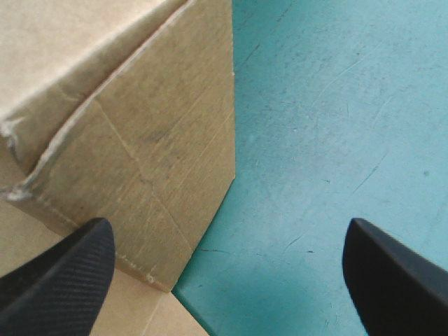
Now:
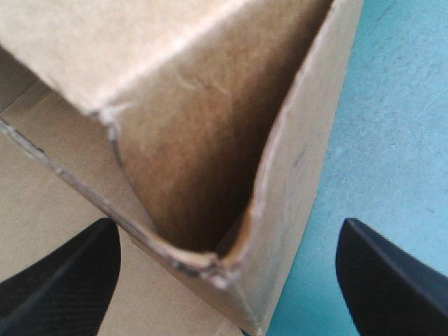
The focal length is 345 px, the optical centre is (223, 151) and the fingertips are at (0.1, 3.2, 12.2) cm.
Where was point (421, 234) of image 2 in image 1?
[320, 201]
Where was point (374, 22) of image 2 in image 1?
[275, 23]
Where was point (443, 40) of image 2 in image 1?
[331, 38]
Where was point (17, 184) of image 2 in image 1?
out of view
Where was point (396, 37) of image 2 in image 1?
[294, 36]
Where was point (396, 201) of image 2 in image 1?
[300, 175]
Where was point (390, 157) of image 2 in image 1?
[294, 140]
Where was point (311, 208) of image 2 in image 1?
[227, 188]
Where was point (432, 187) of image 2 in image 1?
[327, 161]
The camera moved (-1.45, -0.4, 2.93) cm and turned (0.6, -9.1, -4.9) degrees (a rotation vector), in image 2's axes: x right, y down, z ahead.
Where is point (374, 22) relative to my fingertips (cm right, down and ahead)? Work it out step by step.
Match in image 1: (275, 23)
Lens distortion: small
Without the rotation = (275, 23) rotated by (-0.6, 9.1, 4.9) degrees = (344, 30)
Disparity in x = 344 - 374 = -30 px
Pixels from centre = 344 - 223 = 121 px
Depth = (focal length * move right - pixels from centre * move ahead) / disparity = (345 * (-1.45) - 121 * 2.93) / (-30) = (-500.25 - 354.53) / (-30) = -854.78 / (-30) = 28.5 cm
Right of the camera ≈ 12.3 cm
Down from the camera ≈ -10.5 cm
Offset = (right, down, depth) - fingertips = (12.3, -10.5, 28.5) - (0.1, 3.2, 12.2) = (12.2, -13.7, 16.3) cm
If I closed now, would that point be between the fingertips? no
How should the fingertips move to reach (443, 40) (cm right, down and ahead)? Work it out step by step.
Match in image 1: (331, 38)
Lens distortion: small
Without the rotation = (331, 38) rotated by (-0.6, 9.1, 4.9) degrees = (404, 47)
Disparity in x = 404 - 443 = -39 px
Pixels from centre = 404 - 223 = 181 px
Depth = (focal length * move right - pixels from centre * move ahead) / disparity = (345 * (-1.45) - 181 * 2.93) / (-39) = (-500.25 - 530.33) / (-39) = -1030.58 / (-39) = 26.4 cm
Right of the camera ≈ 16.7 cm
Down from the camera ≈ -8.4 cm
Offset = (right, down, depth) - fingertips = (16.7, -8.4, 26.4) - (0.1, 3.2, 12.2) = (16.6, -11.6, 14.2) cm
If I closed now, would that point be between the fingertips? no
